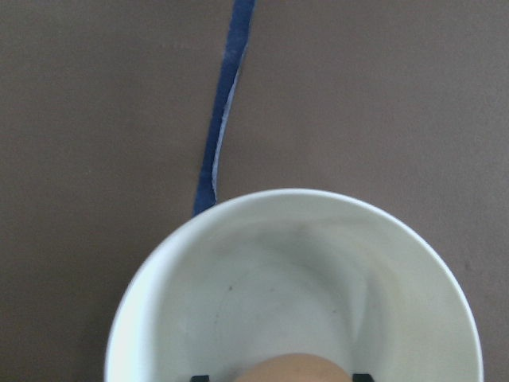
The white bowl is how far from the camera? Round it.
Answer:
~16 cm
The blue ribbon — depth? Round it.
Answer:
~17 cm
